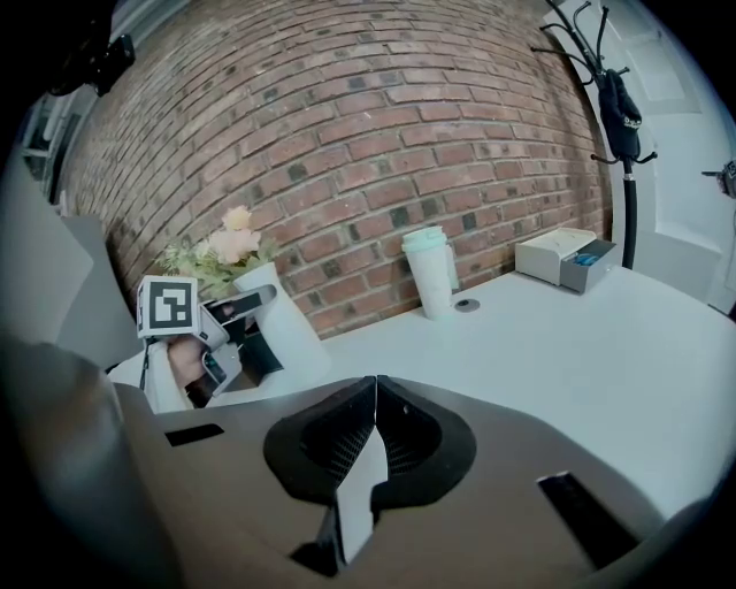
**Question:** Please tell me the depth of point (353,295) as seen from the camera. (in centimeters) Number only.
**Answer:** 43.4

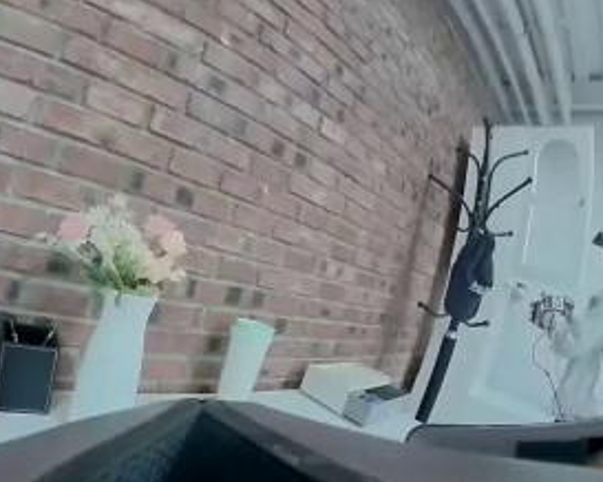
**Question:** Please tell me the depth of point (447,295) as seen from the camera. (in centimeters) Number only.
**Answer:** 121.1

